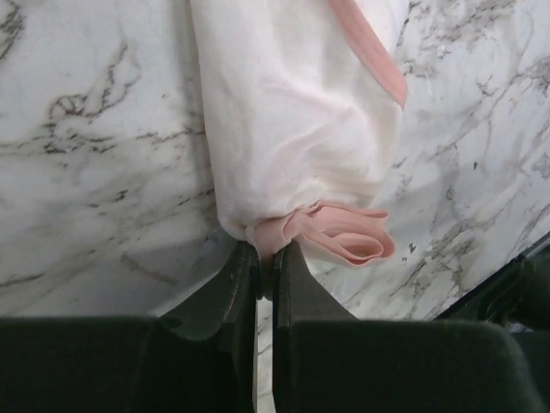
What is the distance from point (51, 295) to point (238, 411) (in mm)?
75

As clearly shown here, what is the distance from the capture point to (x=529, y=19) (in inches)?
9.32

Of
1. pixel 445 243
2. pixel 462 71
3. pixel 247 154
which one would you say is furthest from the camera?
pixel 445 243

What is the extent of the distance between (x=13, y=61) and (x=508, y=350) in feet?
0.363

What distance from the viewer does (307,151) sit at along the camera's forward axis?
13.3 centimetres

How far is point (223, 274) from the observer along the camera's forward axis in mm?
106

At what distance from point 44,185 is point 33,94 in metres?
0.024

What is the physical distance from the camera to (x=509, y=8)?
0.714ft

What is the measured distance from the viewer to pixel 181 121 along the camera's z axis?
0.120 meters

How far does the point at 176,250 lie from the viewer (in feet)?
0.449

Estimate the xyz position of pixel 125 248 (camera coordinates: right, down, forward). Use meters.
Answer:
(-0.049, 0.013, 0.124)

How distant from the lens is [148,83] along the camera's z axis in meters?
0.110

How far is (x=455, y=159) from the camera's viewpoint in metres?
0.242

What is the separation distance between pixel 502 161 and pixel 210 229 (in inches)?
10.12

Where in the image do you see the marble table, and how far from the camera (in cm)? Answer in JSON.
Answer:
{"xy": [81, 159], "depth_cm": 10.7}

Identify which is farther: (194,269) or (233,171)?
(194,269)

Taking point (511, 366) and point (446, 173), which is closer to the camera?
point (511, 366)

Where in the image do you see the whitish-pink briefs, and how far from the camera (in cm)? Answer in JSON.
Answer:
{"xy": [284, 130], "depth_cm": 12.4}

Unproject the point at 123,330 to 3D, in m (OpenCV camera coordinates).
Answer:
(-0.013, 0.011, 0.033)
